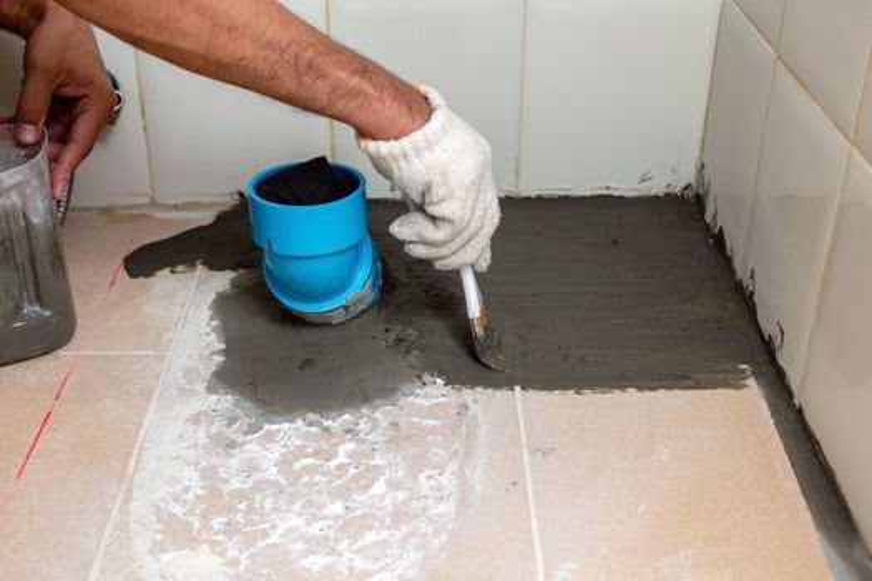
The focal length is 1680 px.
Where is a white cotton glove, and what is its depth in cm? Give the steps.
Location: (442, 188)
Edges: (421, 88), (464, 264)
Size in pixels = √((464 - 421)² + (264 - 88)²) = 181 px
Real size ≈ 14.8 cm
Distance from the camera = focal length × real size / size in pixels = 1680 × 14.8 / 181 = 137.4 cm
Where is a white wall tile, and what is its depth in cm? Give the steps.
Location: (794, 216)
Edges: (791, 382), (801, 87)
Size in pixels = √((801 - 791)² + (382 - 87)²) = 295 px
Real size ≈ 25.6 cm
Distance from the camera = focal length × real size / size in pixels = 1680 × 25.6 / 295 = 145.8 cm
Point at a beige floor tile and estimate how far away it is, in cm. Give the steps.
Location: (127, 296)
Edges: (112, 213), (130, 349)
Size in pixels = √((130 - 112)² + (349 - 213)²) = 137 px
Real size ≈ 13.2 cm
Distance from the camera = focal length × real size / size in pixels = 1680 × 13.2 / 137 = 161.9 cm
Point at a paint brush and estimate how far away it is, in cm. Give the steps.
Location: (480, 324)
Edges: (464, 266), (495, 371)
Size in pixels = √((495 - 464)² + (371 - 266)²) = 109 px
Real size ≈ 9.7 cm
Distance from the camera = focal length × real size / size in pixels = 1680 × 9.7 / 109 = 149.5 cm
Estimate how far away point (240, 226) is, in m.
1.741
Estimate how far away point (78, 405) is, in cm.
145.7
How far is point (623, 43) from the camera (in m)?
1.701
